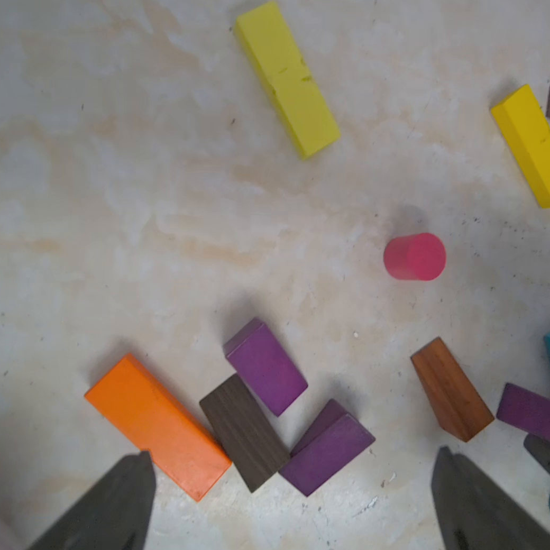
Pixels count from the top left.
> Is the pink cylinder or the yellow bar at <262, 29> nearer my end effector?
The pink cylinder.
> Distance the end effector must still advance to draw level with the orange bar at <128, 395>?
3.4 inches.
> Exercise: find the lateral displacement from the fingertips to the orange bar at <128, 395>.
3.5 inches to the left.
